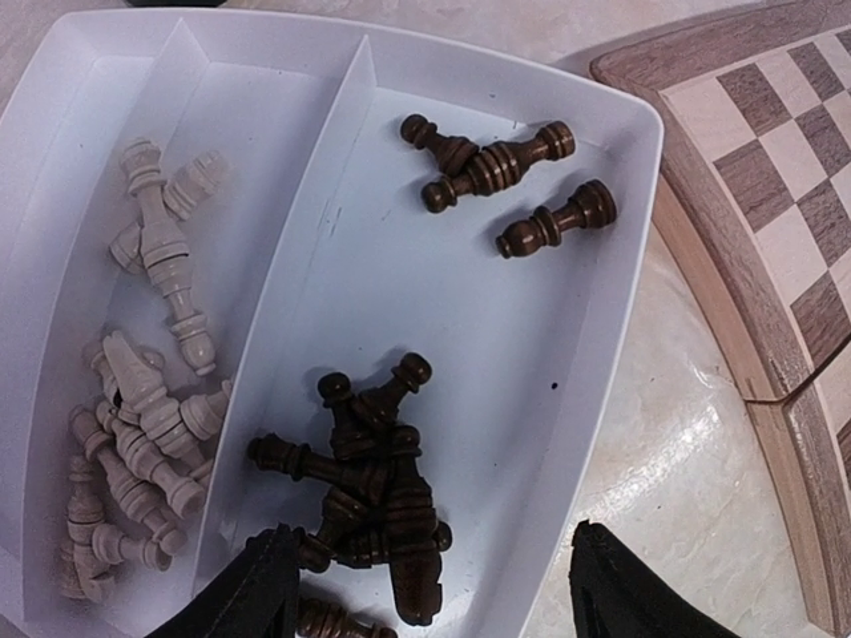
What offset, measured in the gripper's frame, separates the fingertips from the white two-compartment tray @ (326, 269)? Measure in inches. A rough figure will do. Use a full sentence.
Getting the fingertips onto the white two-compartment tray requires moving 1in left, 1in up and 4in forward.
